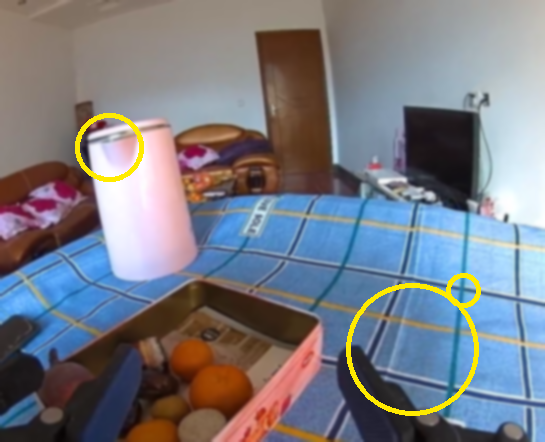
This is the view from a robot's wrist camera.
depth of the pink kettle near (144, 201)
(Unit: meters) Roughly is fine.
0.4

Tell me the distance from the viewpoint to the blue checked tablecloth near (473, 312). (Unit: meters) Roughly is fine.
0.3

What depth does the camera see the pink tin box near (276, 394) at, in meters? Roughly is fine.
0.2

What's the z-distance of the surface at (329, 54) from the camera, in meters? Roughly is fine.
4.1

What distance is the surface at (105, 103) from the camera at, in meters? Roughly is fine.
3.9

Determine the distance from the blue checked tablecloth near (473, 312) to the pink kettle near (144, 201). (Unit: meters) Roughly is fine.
0.4

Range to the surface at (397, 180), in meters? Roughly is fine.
2.1

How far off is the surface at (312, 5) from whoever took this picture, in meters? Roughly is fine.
3.8

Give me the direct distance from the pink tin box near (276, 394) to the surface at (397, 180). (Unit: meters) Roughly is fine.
2.1

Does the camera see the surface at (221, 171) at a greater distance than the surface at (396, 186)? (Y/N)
Y

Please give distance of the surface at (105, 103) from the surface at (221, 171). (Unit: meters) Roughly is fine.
2.2

